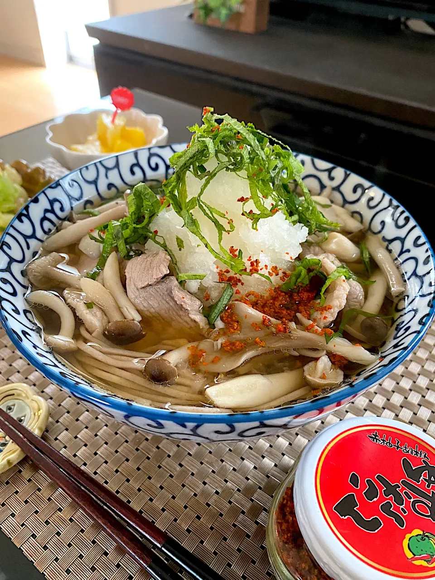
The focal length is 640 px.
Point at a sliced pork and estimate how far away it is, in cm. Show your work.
Position in the image: (166, 305)
Opposite edges: (127, 281), (205, 329)
Apparent span = √((205 − 127)² + (329 − 281)²) = 92 px
Actual span ≈ 4.2 cm
Depth = focal length × actual span ÷ apparent span = 640 × 4.2 ÷ 92 = 29.2 cm
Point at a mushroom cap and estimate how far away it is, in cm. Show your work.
Position in the image: (123, 331)
Opposite edges: (103, 333), (143, 331)
Apparent span = √((143 − 103)² + (333 − 331)²) = 40 px
Actual span ≈ 1.8 cm
Depth = focal length × actual span ÷ apparent span = 640 × 1.8 ÷ 40 = 28.8 cm
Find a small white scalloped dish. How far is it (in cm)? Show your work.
Position in the image: (88, 126)
Opposite edges: (47, 142), (162, 123)
Apparent span = √((162 − 47)² + (142 − 123)²) = 117 px
Actual span ≈ 8.6 cm
Depth = focal length × actual span ÷ apparent span = 640 × 8.6 ÷ 117 = 47.0 cm
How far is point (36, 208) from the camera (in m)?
0.32
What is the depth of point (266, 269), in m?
0.29
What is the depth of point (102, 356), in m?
0.28
